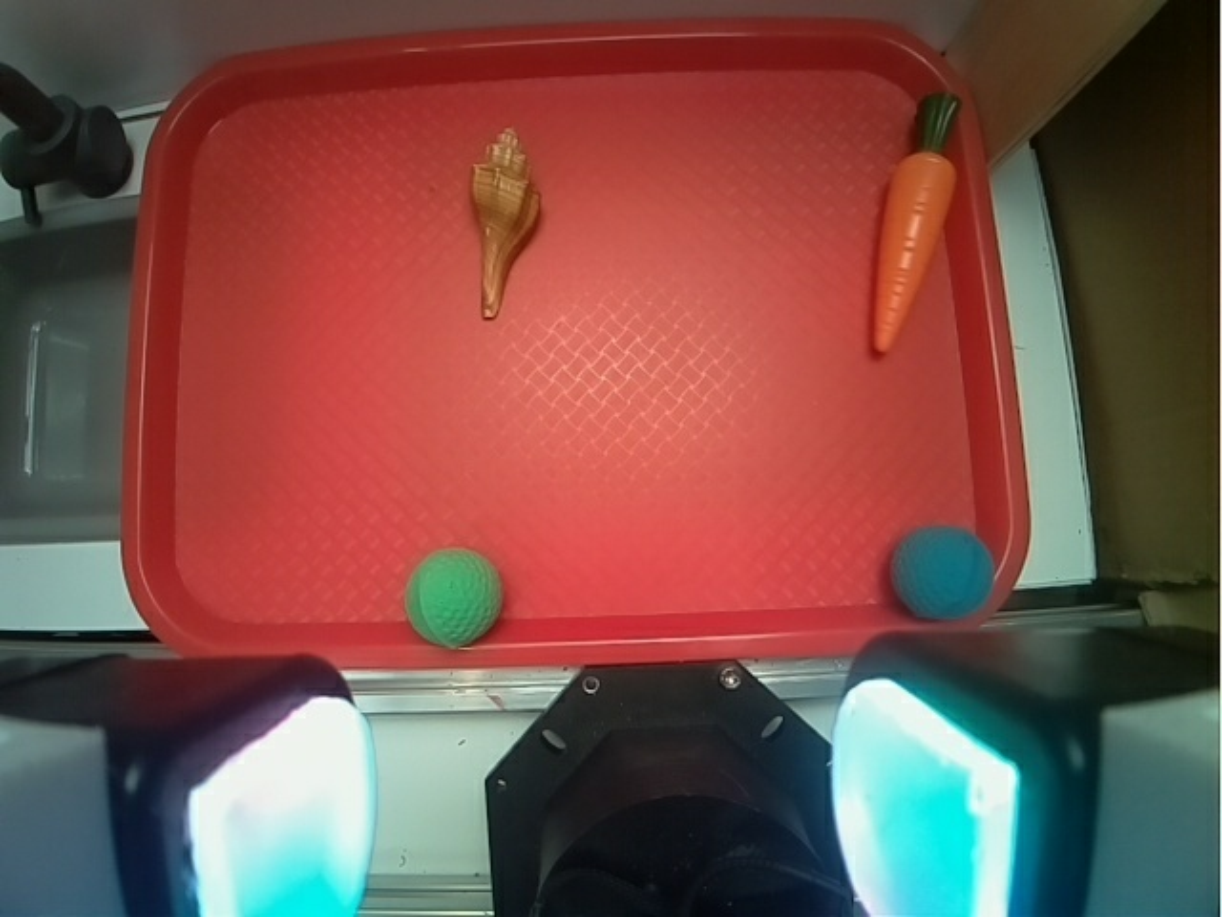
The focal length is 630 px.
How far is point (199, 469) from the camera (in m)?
0.308
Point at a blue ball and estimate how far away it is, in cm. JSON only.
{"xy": [946, 570], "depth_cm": 27.2}
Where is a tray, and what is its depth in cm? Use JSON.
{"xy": [575, 39], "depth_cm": 30.8}
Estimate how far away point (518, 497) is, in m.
0.305
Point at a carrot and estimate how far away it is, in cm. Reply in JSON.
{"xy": [911, 228], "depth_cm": 29.6}
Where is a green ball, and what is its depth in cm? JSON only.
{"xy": [455, 595], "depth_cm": 27.2}
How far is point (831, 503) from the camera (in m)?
0.303
